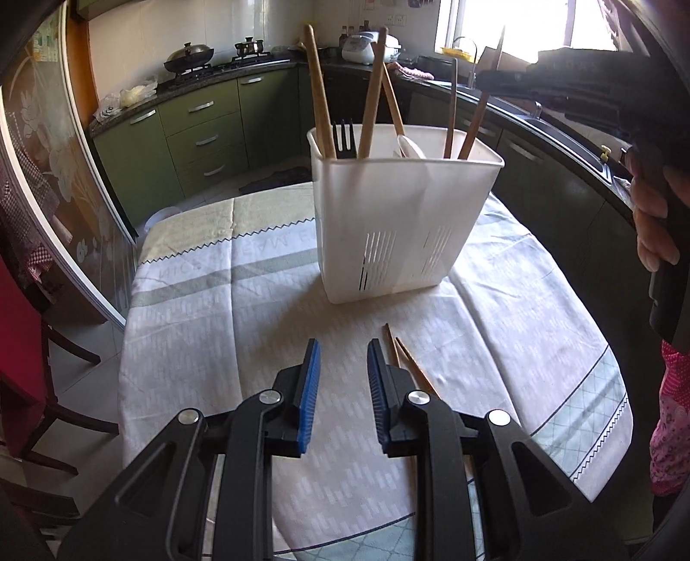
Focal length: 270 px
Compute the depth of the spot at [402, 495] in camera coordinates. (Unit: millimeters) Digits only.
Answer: 157
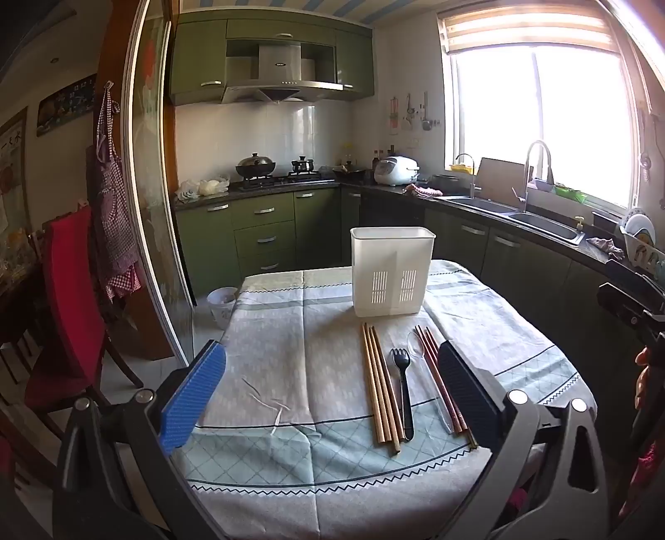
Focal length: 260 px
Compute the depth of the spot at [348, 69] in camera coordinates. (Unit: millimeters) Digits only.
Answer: 1701
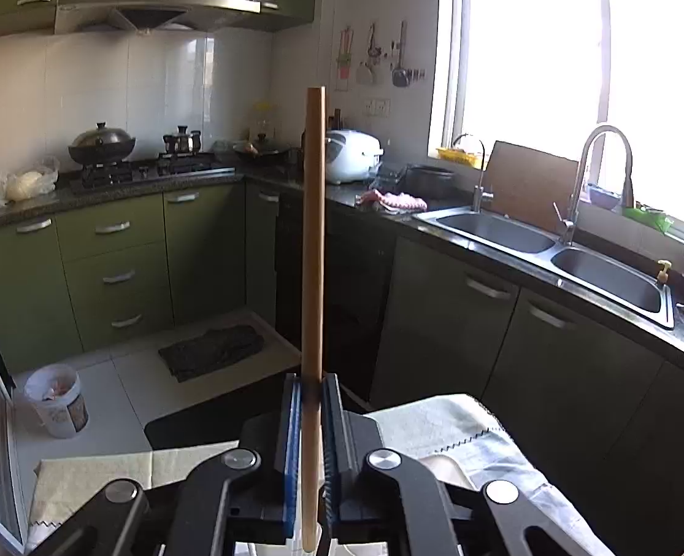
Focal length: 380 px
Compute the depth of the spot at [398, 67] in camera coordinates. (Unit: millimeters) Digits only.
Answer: 1543
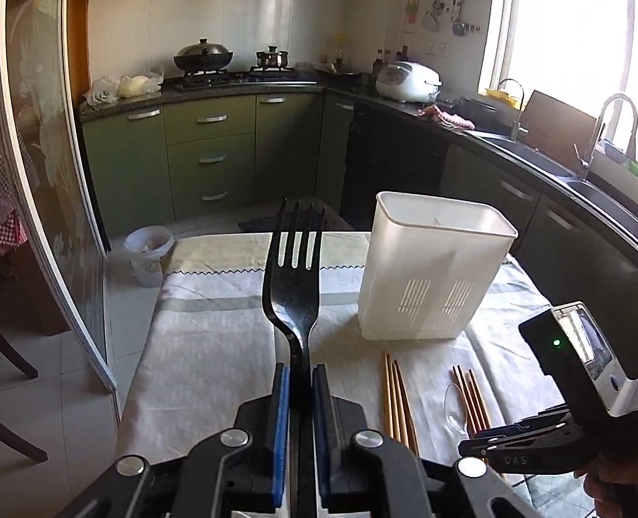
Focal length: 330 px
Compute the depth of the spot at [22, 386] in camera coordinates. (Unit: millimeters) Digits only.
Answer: 846
